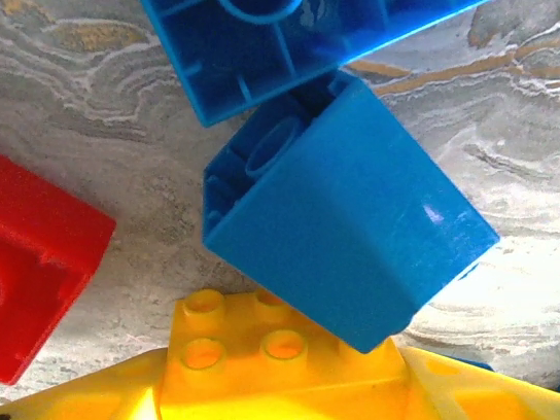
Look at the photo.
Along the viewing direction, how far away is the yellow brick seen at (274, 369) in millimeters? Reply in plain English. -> Approximately 77 mm.
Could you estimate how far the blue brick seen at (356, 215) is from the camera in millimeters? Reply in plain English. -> 60 mm, roughly.
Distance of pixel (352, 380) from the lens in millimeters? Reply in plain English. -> About 75 mm from the camera.
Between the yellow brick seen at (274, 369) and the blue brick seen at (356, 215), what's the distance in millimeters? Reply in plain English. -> It's about 36 mm.
